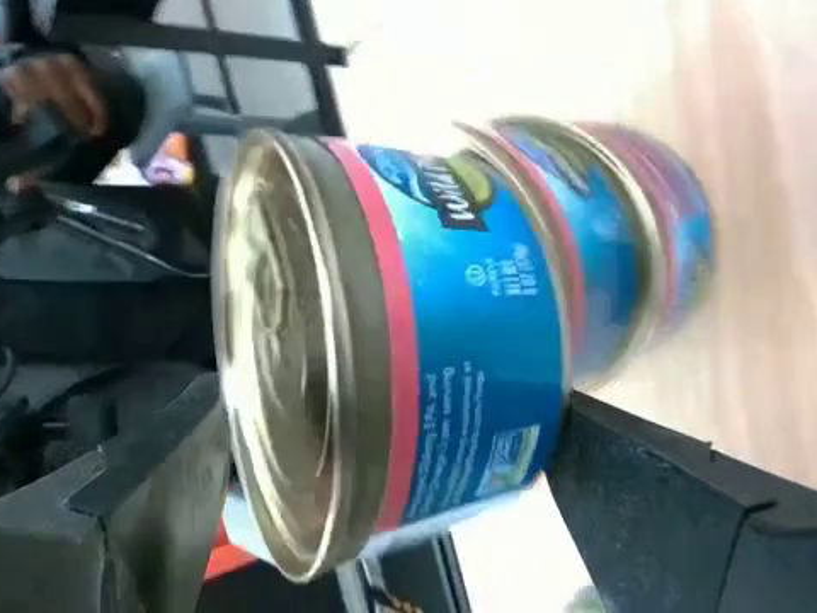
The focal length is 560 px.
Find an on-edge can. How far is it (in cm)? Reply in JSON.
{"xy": [394, 339], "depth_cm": 7.9}
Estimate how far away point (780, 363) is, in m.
0.158
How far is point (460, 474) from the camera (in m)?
0.087
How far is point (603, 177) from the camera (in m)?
0.136
